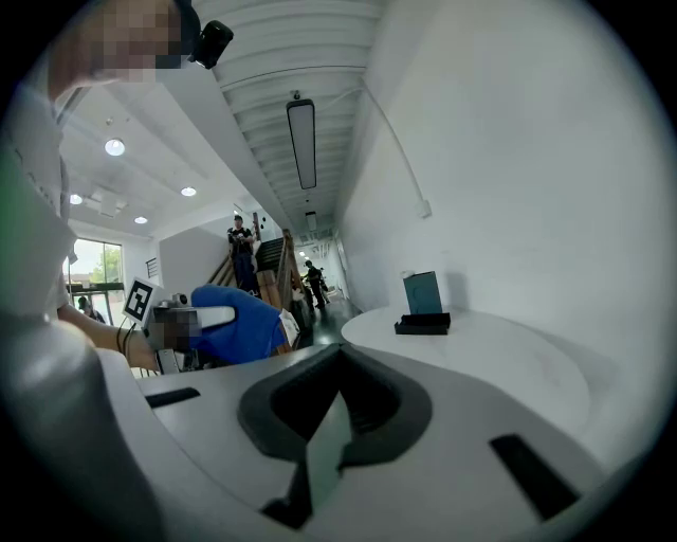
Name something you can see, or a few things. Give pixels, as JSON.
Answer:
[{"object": "tabletop", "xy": [509, 360]}]

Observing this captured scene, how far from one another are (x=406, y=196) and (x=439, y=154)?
379mm

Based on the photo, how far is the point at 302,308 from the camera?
2923mm

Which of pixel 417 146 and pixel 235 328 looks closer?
pixel 235 328

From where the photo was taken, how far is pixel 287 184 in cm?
227.8

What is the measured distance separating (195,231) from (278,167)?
6.503 ft

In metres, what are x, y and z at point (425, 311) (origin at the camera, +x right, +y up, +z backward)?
(0.418, -0.219, -0.705)

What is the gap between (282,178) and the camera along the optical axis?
2077 mm

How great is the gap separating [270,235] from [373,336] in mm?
5637

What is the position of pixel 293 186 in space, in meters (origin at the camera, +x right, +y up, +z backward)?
(-0.738, 1.286, -2.375)

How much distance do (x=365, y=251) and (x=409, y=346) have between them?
1690 mm

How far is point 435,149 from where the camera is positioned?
601 millimetres

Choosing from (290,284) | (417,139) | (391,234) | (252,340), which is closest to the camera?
(252,340)

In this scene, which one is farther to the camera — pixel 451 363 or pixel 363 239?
pixel 363 239

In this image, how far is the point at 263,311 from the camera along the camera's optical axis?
0.233m

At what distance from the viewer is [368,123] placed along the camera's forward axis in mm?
1070

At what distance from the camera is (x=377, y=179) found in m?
1.286

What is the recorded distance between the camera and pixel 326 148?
1.687 meters
